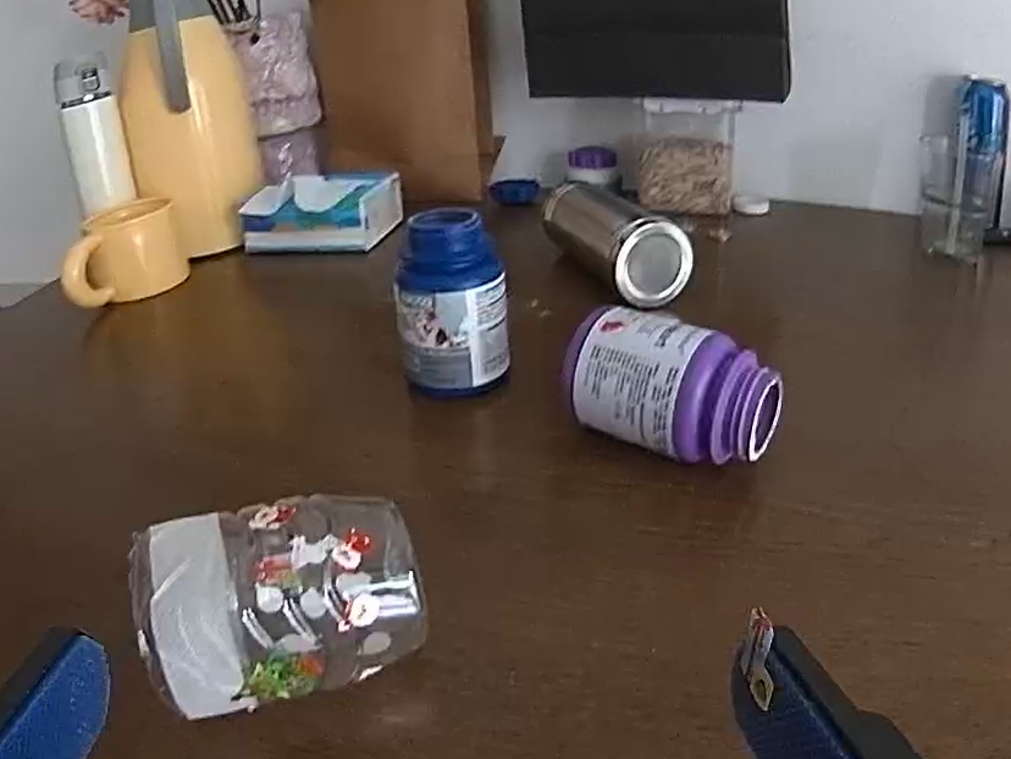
If the photo were cut vertically halfway between the yellow mug and the steel tumbler, would the steel tumbler be on the left or right piece?
=> right
After rotating the photo 90 degrees clockwise, is the yellow mug higher or lower than the steel tumbler?
=> higher
If both were identical tools, which would look smaller to this wrist camera, the yellow mug or the blue bottle at (452, 304)?
=> the yellow mug
To reach the purple bottle at (672, 384) starting at the blue bottle at (452, 304), which would be the wrong way to move in the image, right or left?
=> left
With the photo rotated by two full turns, is the blue bottle at (452, 304) to the right or left of the purple bottle at (672, 384)?
=> left
Suppose a radar at the camera lens pinged once. Would the echo off the steel tumbler arrive before the echo off the purple bottle at (672, 384)?
=> no
